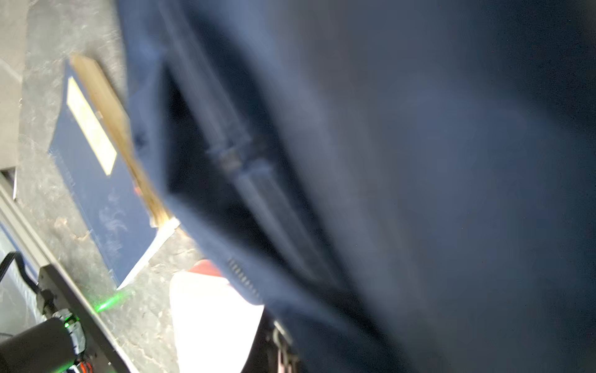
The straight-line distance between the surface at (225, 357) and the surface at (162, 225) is 4.1 inches.
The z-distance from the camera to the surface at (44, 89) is 10.3 inches.
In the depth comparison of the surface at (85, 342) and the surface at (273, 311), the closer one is the surface at (273, 311).
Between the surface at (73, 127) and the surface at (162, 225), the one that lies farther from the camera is the surface at (73, 127).
